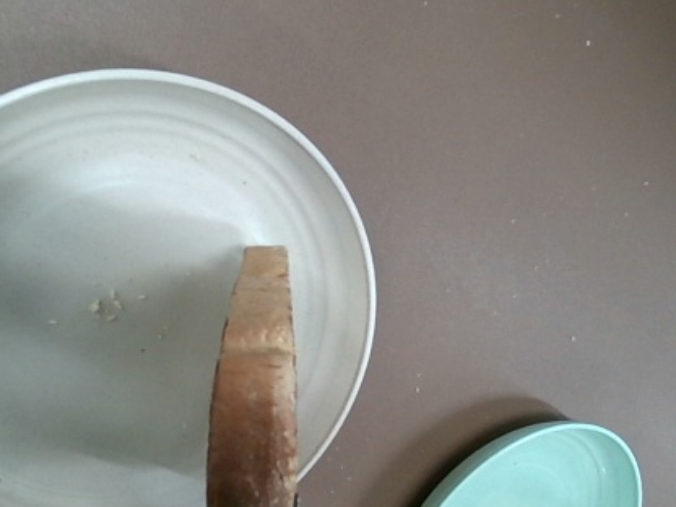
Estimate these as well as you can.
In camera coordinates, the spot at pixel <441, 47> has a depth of 0.292m.
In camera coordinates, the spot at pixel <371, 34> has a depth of 0.274m.
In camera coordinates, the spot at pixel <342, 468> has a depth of 0.325m.
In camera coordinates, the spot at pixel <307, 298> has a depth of 0.281m.
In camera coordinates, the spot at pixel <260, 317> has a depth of 0.160m.
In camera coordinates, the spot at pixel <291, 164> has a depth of 0.252m.
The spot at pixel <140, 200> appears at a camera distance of 0.235m.
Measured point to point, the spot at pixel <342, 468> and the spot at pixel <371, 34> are 0.212m apart.
